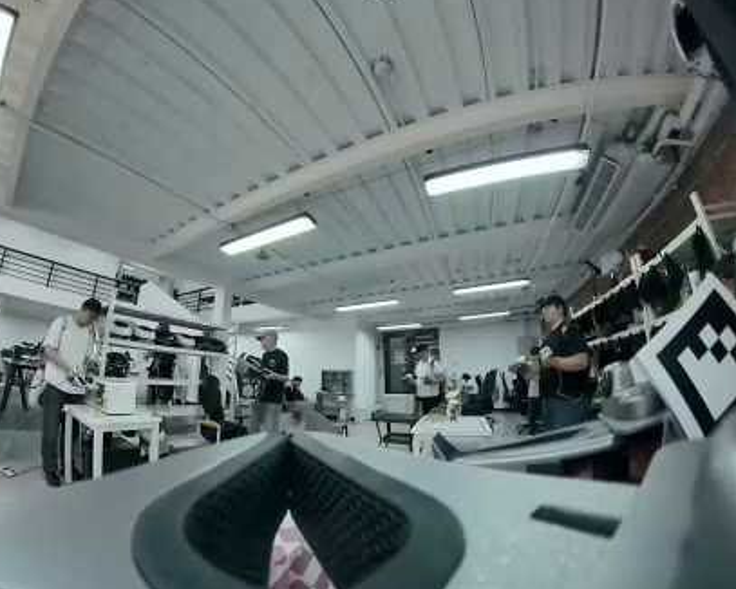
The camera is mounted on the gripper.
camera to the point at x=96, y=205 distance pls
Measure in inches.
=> 74.7
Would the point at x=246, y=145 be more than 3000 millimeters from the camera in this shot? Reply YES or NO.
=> NO
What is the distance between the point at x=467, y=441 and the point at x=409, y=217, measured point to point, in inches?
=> 93.0
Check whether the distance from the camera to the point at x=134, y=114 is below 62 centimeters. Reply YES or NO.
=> NO
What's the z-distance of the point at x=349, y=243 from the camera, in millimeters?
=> 3686
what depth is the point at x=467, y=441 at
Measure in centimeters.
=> 186.9
